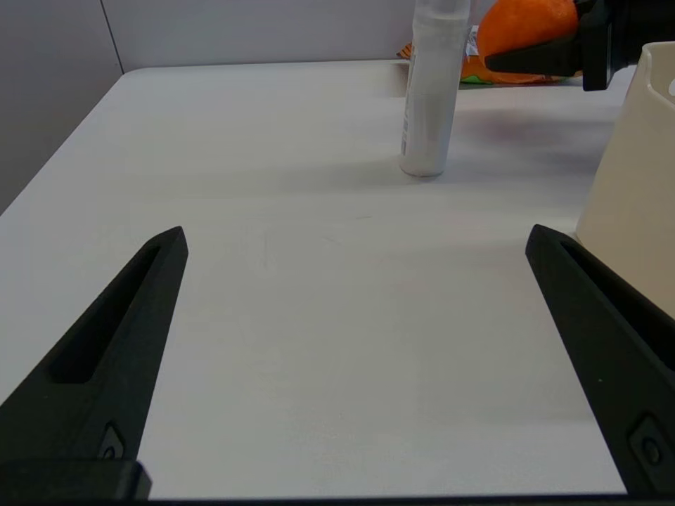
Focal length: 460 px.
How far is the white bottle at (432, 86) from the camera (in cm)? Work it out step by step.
Real size ≈ 4.1 cm
Edges: (407, 84), (457, 89)
Size in the image = √((457 - 407)² + (89 - 84)²) = 50 px
Distance from the camera = focal length · real size / size in the image = 460 · 4.1 / 50 = 37.7 cm
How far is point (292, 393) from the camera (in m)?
0.24
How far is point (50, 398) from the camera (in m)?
0.07
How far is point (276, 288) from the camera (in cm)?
30.9
